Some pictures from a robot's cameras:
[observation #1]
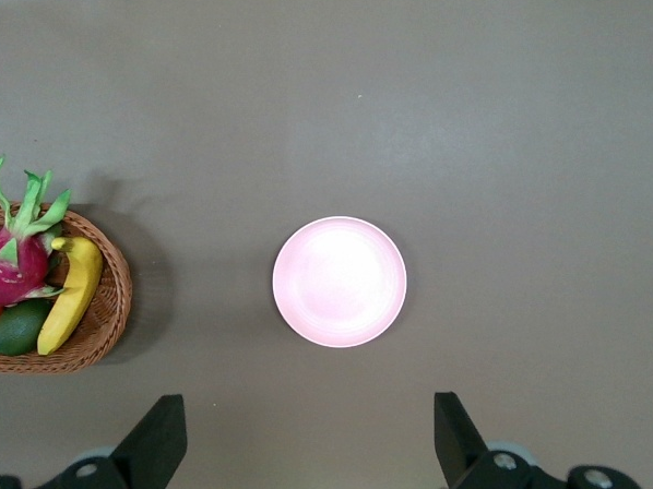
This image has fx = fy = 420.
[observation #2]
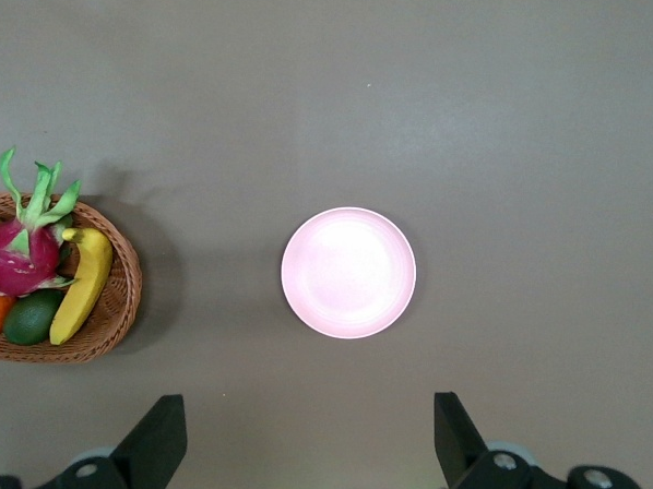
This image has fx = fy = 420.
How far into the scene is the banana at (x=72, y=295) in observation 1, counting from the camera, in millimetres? 608
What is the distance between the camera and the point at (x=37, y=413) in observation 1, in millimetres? 690
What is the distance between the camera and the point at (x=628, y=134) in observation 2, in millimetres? 586
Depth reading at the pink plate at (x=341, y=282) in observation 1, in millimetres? 632
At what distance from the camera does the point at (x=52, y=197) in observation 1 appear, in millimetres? 643
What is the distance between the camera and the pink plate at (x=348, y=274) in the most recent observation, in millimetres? 629
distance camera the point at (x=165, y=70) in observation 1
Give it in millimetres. 613
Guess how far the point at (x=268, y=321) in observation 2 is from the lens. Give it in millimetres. 659
